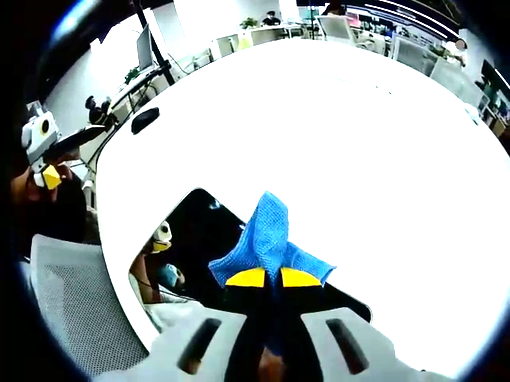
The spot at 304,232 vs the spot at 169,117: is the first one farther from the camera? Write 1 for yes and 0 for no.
0
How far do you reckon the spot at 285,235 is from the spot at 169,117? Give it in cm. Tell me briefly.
I get 39.2 centimeters.
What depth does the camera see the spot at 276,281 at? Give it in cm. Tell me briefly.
The camera is 9.3 centimeters from the spot at 276,281.
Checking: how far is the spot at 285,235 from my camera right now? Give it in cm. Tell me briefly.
Looks like 10.7 centimeters.
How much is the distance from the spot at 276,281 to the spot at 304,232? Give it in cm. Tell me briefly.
Close to 6.2 centimeters.
